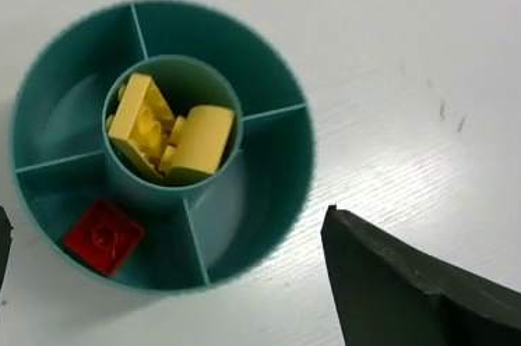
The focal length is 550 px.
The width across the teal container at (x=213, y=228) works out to 15 centimeters.
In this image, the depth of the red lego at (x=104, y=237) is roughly 29 centimeters.
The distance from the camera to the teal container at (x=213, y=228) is 33 centimeters.
